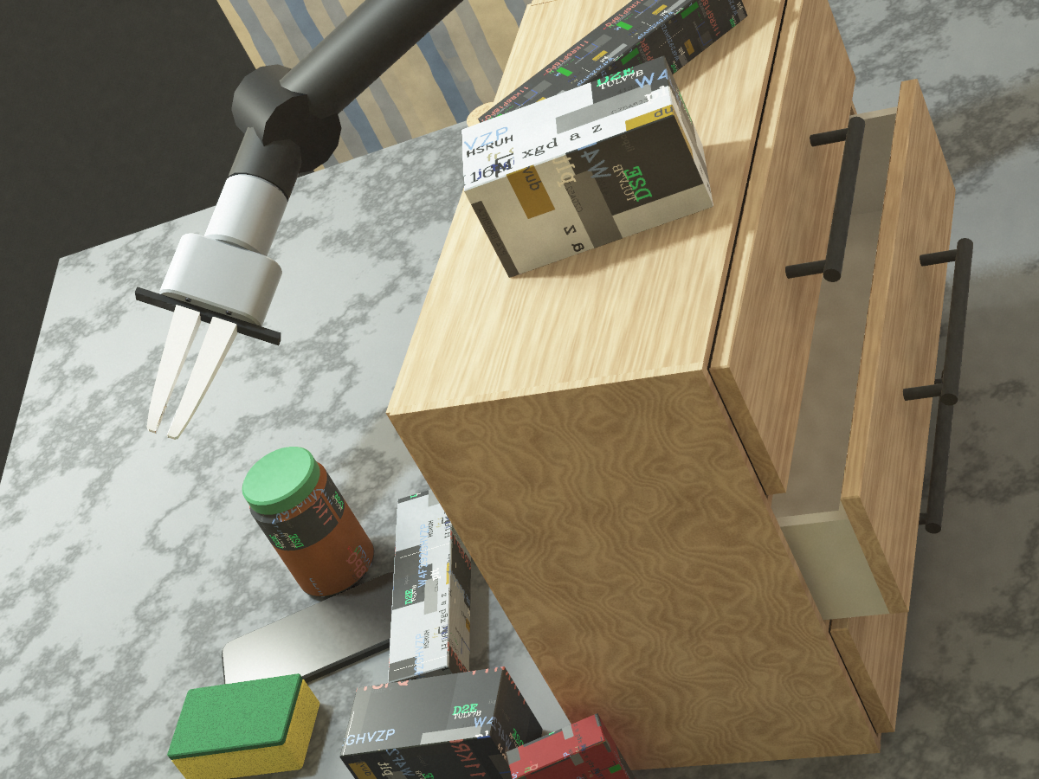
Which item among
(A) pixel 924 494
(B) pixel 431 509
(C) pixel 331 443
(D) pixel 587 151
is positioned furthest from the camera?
(C) pixel 331 443

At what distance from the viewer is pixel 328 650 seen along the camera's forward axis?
174.0cm

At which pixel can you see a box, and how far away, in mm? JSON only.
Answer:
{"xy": [438, 727], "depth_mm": 1540}

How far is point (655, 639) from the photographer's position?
1.436 m

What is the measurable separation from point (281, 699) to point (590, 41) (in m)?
0.550

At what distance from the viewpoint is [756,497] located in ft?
4.333

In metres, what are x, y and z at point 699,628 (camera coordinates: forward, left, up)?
(1.419, -0.114, -0.152)

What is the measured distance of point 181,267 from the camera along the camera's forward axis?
1.790 m

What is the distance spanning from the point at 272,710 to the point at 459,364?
0.440 meters

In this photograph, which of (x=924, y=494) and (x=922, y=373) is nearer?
(x=922, y=373)

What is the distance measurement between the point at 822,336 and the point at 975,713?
0.295 m

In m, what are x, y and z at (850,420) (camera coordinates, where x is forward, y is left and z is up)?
(1.523, -0.225, -0.021)

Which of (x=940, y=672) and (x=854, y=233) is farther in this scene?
(x=854, y=233)

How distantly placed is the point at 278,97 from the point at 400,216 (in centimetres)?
35.0

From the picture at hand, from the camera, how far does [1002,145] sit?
188.0 centimetres

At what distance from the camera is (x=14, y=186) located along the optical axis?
14.445 ft

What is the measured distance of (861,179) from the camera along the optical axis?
1657mm

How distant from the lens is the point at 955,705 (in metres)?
1.475
